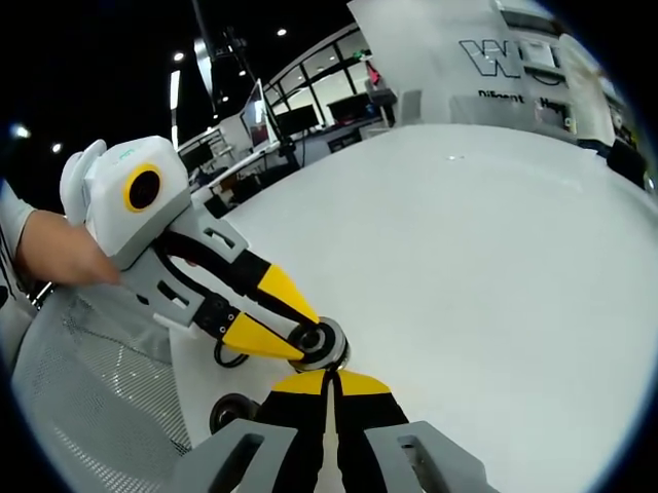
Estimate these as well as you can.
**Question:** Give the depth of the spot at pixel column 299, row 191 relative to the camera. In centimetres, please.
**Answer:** 46.8 centimetres.

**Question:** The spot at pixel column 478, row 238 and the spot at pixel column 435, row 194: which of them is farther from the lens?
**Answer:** The spot at pixel column 435, row 194.

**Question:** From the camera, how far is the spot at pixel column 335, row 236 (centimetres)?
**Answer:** 26.1 centimetres.

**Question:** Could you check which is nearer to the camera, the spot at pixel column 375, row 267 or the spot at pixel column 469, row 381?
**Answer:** The spot at pixel column 469, row 381.

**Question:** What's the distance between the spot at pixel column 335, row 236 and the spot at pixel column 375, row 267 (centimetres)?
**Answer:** 8.1 centimetres.

